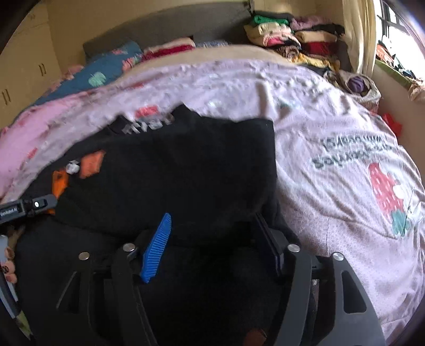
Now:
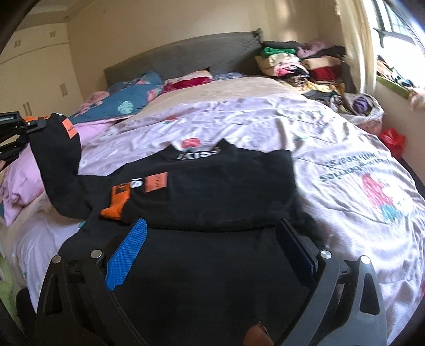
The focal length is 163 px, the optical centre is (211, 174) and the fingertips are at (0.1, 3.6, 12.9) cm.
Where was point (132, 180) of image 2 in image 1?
[68, 162]
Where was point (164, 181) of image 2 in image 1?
[98, 164]
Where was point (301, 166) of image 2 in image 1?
[286, 142]
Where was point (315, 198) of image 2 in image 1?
[304, 196]
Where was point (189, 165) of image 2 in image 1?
[130, 140]
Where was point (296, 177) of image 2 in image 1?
[278, 159]
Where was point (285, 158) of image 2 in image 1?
[263, 129]
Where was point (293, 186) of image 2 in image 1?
[272, 174]
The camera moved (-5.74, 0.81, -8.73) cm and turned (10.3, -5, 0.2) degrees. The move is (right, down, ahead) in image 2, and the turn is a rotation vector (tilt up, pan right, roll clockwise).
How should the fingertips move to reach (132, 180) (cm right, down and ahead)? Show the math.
Match in image 1: (68, 162)
Lens distortion: too large to triangulate
Estimated depth: about 30.6 cm
Right of the camera: about -16.0 cm
Down from the camera: about 1.2 cm
From the fingertips = (right, down, depth) - fingertips = (-16.0, 1.2, 30.6) - (0.1, 3.6, 12.9) = (-16.1, -2.4, 17.7) cm
Would closing now pinch that exact spot? no
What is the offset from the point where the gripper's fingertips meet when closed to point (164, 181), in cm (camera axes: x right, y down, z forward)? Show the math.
Match in image 1: (98, 164)
Lens distortion: too large to triangulate
Estimated depth: about 29.0 cm
Right of the camera = (x - centre x) * depth / focal length = (164 - 211) * 29.0 / 163 = -8.4 cm
Down from the camera = (y - centre y) * depth / focal length = (181 - 174) * 29.0 / 163 = 1.2 cm
From the fingertips = (right, down, depth) - fingertips = (-8.4, 1.2, 29.0) - (0.1, 3.6, 12.9) = (-8.5, -2.4, 16.1) cm
Would closing now pinch that exact spot? no
